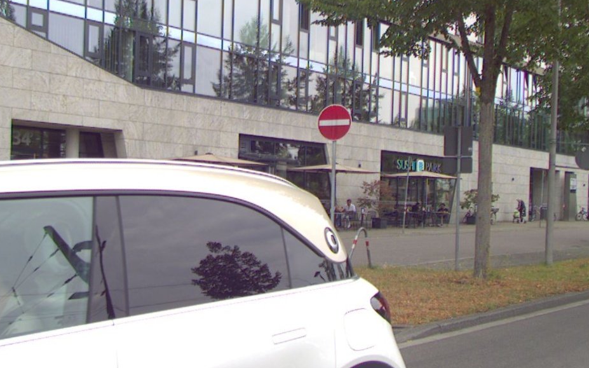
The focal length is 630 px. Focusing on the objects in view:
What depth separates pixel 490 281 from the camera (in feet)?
37.5

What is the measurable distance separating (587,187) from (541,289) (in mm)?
46231

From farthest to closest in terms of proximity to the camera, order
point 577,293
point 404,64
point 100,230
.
point 404,64
point 577,293
point 100,230

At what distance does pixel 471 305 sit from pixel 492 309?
0.28 m

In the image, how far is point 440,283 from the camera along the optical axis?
36.9ft

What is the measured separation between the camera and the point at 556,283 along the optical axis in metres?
11.3

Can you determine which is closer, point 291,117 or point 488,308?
point 488,308

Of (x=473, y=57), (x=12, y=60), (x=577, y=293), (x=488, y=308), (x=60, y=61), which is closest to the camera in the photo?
(x=488, y=308)

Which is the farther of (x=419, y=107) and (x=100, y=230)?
(x=419, y=107)

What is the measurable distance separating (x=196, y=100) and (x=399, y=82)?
14.0m

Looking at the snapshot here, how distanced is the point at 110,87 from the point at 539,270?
14004 millimetres

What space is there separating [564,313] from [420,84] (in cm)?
2693

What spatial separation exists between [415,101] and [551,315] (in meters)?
29.1

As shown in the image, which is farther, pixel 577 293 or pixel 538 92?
pixel 538 92

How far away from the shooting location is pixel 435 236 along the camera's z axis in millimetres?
26021

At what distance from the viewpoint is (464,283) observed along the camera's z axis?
11.3 metres

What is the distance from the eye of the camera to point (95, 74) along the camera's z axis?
20.2 m

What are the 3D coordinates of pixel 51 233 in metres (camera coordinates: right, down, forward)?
(-0.83, 0.16, 2.07)

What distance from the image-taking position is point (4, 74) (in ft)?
58.7

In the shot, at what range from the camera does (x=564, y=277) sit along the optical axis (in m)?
12.3

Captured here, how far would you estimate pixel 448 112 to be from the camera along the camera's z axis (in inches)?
1489

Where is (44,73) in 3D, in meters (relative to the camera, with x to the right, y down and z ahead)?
(-7.82, -3.34, 18.87)

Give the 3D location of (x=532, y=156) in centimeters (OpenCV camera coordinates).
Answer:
(1569, -176, 4522)
